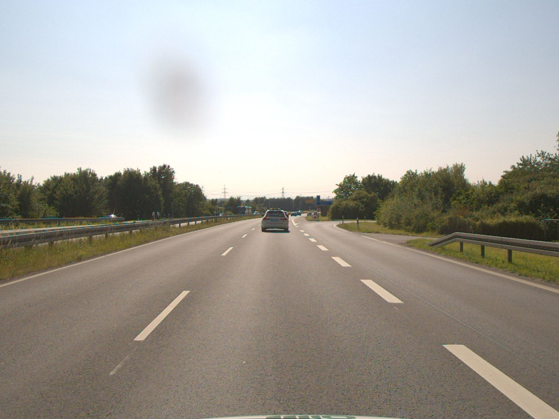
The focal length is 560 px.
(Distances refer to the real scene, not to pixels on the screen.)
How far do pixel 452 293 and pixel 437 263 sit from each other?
6.44 m

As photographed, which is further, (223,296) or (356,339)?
(223,296)

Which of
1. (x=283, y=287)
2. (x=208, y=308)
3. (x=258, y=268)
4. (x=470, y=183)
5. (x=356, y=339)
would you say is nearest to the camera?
(x=356, y=339)

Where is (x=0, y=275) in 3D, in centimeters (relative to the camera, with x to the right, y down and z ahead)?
(-613, 138, 1240)

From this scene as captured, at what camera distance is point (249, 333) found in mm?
6917

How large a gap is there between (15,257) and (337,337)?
10.1m

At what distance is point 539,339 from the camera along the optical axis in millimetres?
6814

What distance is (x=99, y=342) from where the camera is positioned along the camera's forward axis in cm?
640

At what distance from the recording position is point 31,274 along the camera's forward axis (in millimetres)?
13185

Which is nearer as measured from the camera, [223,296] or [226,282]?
[223,296]

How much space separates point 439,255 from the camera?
64.2 ft

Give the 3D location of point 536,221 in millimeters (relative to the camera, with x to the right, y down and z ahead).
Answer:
(19113, 885, 41906)

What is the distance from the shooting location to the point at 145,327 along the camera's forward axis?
23.7 ft

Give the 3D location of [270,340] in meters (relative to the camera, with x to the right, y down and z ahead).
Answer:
(-0.10, 1.46, 6.58)

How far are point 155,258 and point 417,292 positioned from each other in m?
9.36

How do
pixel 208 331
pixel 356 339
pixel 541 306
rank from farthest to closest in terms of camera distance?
pixel 541 306 > pixel 208 331 > pixel 356 339

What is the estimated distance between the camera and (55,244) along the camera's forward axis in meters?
17.8

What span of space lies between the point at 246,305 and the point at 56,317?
2818 mm

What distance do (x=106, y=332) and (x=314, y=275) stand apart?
6901 mm

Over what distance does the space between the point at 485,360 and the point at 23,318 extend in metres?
6.02

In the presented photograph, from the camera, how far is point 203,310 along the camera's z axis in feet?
28.0

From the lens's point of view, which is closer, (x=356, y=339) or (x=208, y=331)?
(x=356, y=339)

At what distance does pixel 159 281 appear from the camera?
38.9ft
